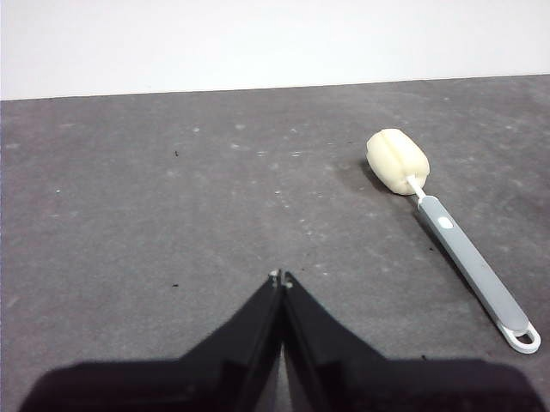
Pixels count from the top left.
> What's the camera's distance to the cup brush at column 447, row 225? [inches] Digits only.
13.4
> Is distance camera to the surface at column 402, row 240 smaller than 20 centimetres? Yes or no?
no
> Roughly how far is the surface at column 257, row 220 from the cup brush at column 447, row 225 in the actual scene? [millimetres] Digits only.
171
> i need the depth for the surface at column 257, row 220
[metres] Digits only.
0.376
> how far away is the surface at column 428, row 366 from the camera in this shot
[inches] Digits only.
2.2
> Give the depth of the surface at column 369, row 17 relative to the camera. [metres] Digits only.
0.711
